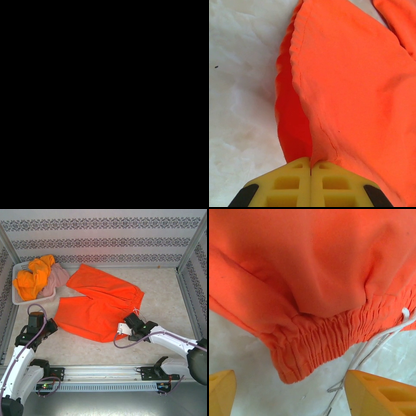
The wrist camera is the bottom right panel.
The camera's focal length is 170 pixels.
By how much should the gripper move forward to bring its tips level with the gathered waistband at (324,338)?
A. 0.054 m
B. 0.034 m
B.
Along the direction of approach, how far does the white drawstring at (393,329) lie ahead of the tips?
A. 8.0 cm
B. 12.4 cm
A.
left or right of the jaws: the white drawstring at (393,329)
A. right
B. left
A.
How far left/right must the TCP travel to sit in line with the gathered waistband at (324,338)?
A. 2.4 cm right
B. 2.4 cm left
A.
